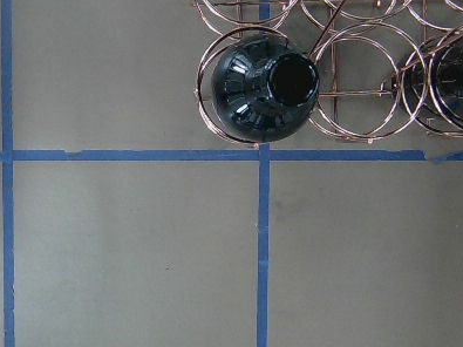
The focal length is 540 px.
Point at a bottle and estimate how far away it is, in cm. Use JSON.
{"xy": [264, 81], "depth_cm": 26.9}
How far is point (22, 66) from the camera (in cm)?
50.8
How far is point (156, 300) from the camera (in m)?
0.522
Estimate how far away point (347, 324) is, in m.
0.525
